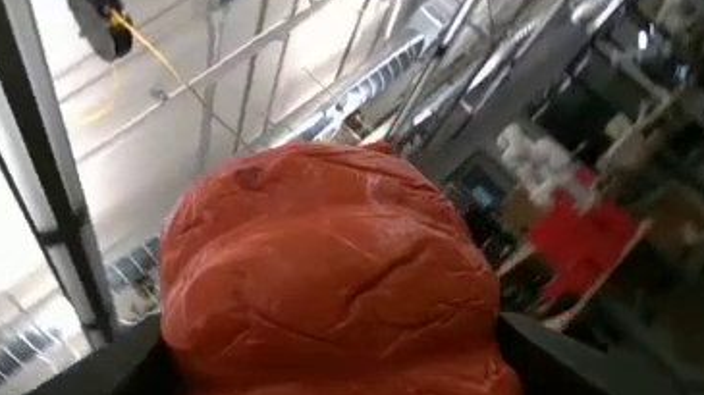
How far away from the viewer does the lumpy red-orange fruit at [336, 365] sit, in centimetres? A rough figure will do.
9 centimetres

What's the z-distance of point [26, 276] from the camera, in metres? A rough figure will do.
3.69 metres

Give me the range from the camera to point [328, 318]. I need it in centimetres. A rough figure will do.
9 centimetres

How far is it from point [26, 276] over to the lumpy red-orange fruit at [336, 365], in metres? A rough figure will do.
4.18 metres

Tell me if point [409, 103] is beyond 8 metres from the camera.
no

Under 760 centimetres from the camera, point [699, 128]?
yes

